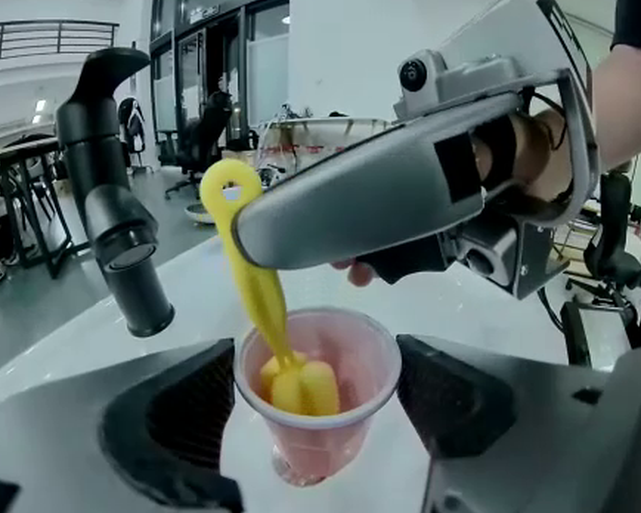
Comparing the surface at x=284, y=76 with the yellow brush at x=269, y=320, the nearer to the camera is the yellow brush at x=269, y=320.
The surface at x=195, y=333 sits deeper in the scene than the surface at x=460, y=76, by 0.09 metres.
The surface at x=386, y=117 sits 1.97 metres from the camera.
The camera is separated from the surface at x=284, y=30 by 2.07 metres.
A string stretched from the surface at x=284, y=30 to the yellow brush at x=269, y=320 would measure 3.60 metres.
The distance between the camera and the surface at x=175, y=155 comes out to 1.96 metres.
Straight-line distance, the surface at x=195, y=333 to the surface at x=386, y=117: 2.45 metres.
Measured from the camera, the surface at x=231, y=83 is 2.64 metres away.
